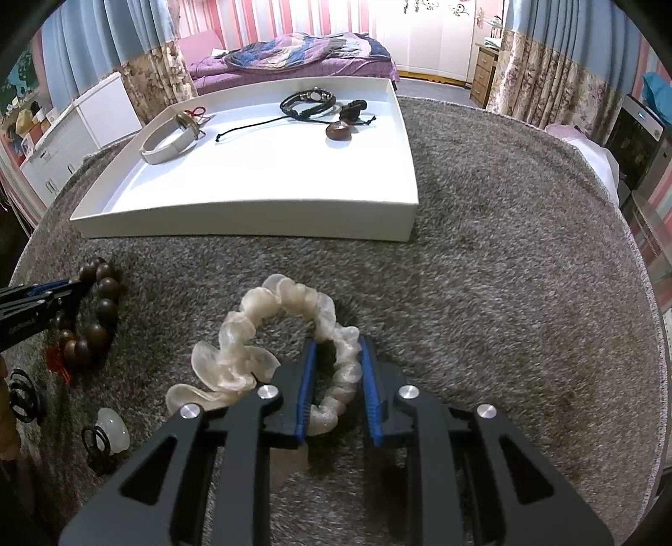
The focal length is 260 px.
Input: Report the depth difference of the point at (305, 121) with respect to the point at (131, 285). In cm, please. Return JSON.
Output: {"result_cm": 9.6}
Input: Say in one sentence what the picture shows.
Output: A gripper reaches for a pale ruffled hair tie on a grey textured surface, near a white box of bracelets in a bedroom.
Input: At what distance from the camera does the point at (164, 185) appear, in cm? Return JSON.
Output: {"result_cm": 21.1}
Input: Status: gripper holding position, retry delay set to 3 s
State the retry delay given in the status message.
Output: 3 s
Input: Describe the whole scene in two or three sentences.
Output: A gripper with dark jaws is closing around a cream ruffled hair tie on a grey, carpet-like surface. A shallow white box holding bracelets and a cord with a pendant sits beyond it, with a dark beaded bracelet and small hair ties off to the left. In the background is a bedroom with a bed, striped walls and blue and floral curtains.
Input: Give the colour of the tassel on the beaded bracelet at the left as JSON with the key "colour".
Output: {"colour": "red"}
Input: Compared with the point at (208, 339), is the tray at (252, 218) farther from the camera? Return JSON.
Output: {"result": true}
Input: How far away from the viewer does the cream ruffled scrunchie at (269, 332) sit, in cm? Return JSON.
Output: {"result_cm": 13.4}
